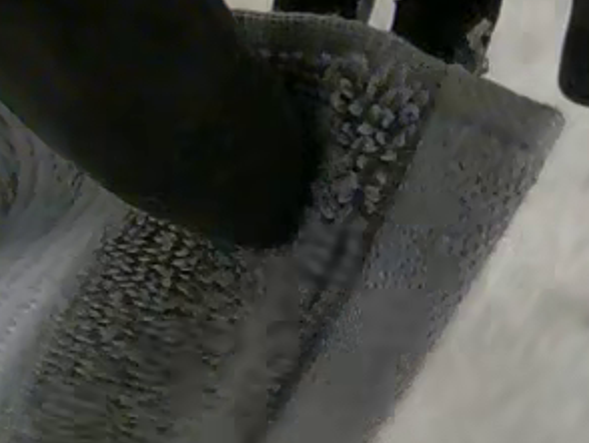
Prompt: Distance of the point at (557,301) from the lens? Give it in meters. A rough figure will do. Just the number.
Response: 0.54

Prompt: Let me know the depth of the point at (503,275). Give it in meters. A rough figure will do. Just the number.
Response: 0.55

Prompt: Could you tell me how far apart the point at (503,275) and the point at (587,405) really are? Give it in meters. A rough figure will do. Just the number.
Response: 0.11

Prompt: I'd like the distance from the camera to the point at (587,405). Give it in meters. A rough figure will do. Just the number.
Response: 0.51

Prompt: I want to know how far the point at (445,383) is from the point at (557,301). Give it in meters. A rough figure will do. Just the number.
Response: 0.10

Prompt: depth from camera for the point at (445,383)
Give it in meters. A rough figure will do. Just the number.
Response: 0.54

